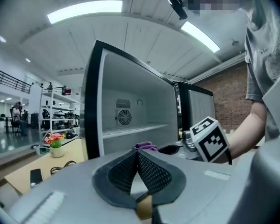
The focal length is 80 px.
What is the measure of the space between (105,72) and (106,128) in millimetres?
241

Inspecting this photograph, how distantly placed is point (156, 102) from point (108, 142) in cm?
34.8

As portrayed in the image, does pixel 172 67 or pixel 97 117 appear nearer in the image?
pixel 97 117

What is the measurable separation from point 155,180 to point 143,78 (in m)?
0.295

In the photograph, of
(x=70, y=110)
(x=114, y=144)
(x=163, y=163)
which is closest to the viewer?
(x=163, y=163)

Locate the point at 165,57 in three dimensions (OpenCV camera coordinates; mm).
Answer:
(805, -1718, 2063)

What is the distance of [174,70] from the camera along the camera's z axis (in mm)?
2805

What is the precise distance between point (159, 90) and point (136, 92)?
12.9 cm

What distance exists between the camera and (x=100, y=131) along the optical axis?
0.413 ft

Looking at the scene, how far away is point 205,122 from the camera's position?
0.150m

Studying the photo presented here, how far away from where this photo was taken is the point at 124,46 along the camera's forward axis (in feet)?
5.326

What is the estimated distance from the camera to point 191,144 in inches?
5.89

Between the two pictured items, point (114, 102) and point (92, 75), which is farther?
point (114, 102)

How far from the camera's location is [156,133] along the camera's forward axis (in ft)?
1.505

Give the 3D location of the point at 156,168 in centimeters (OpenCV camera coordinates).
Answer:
(1.7, 5.8, 6.9)

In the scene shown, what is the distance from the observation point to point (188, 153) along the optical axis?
0.462 feet

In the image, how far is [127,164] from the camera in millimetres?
82

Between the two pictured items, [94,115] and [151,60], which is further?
[151,60]

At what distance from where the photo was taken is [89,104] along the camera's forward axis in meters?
0.116

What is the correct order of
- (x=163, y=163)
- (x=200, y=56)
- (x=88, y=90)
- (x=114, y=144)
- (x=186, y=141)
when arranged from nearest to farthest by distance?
(x=163, y=163) → (x=88, y=90) → (x=186, y=141) → (x=114, y=144) → (x=200, y=56)

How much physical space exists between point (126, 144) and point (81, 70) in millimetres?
3264

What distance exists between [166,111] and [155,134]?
0.526 ft

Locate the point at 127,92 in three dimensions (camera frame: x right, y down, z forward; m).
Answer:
(-0.066, -0.109, 0.411)
